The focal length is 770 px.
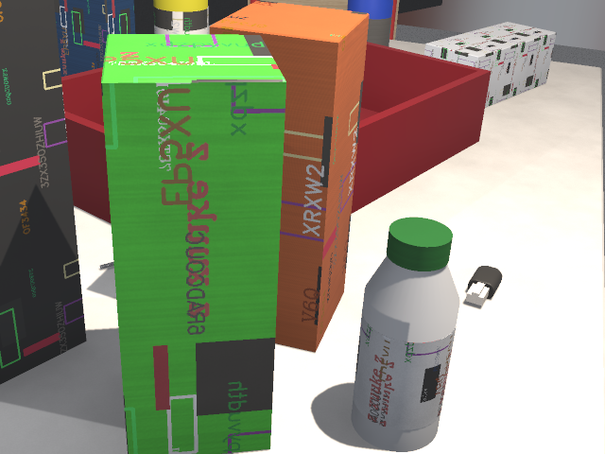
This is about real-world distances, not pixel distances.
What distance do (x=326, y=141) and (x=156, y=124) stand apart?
0.12m

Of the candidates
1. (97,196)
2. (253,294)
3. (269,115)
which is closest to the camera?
(269,115)

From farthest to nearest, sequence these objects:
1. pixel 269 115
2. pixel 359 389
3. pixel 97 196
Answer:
pixel 97 196
pixel 359 389
pixel 269 115

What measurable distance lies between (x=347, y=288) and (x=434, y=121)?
0.780 feet

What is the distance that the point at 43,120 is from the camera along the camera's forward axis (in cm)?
38.9

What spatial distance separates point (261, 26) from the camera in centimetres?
39.8

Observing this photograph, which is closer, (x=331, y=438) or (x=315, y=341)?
(x=331, y=438)

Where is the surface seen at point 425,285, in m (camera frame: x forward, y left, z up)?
(0.358, -0.057, -0.027)

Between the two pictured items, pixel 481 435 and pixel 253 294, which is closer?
pixel 253 294

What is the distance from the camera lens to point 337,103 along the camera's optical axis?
400 mm

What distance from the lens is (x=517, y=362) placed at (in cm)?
46.8

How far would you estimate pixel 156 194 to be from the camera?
0.32 metres

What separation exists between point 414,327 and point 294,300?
110 mm

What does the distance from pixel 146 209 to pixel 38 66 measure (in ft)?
0.37

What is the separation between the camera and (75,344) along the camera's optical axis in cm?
45.8

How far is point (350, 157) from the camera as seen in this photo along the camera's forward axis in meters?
0.46

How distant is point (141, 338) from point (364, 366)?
0.11m

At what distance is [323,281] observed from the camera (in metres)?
0.45

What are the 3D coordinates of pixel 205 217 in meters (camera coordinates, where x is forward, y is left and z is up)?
(0.324, 0.041, 0.004)

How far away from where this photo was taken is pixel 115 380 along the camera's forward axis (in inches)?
17.09

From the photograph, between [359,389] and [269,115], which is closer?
[269,115]

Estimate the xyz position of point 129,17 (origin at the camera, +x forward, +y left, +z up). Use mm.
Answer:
(747, 169, 203)

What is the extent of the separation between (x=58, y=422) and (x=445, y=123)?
0.46 m
